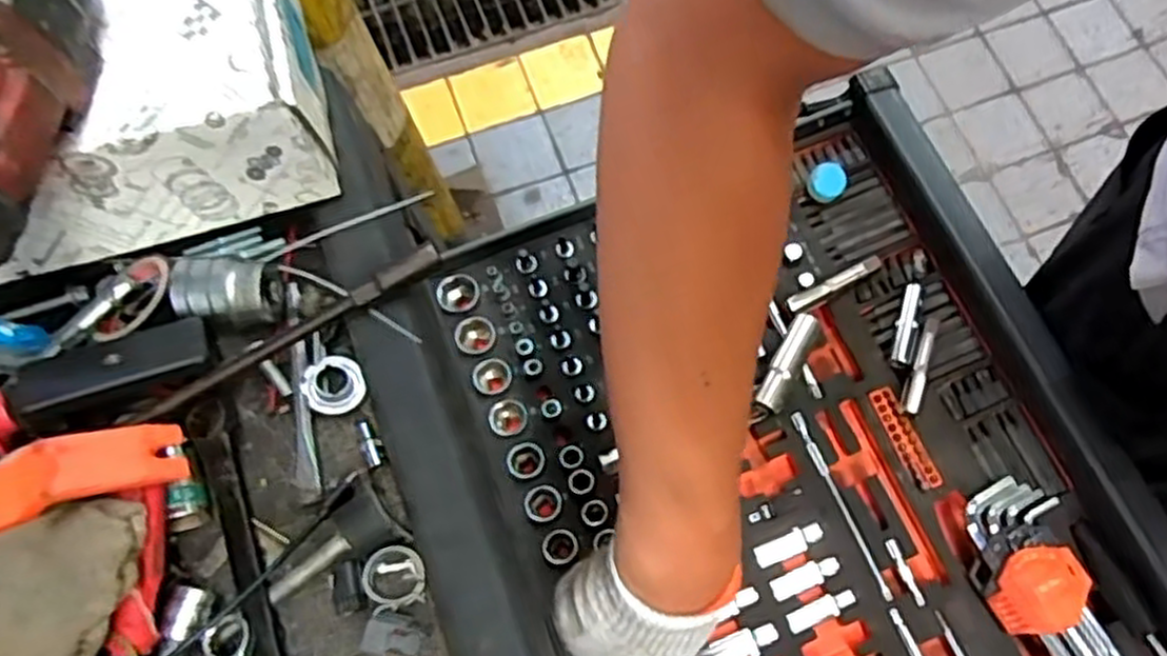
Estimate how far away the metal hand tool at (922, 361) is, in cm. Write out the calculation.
Edge pixels: (933, 315), (908, 416)
True size across the view ≈ 7.8 cm
Apparent size = √((933 - 908)² + (416 - 315)²) = 104 px
Focal length ≈ 800 px
Depth = focal length · true size / apparent size = 800 · 7.8 / 104 = 60.0 cm
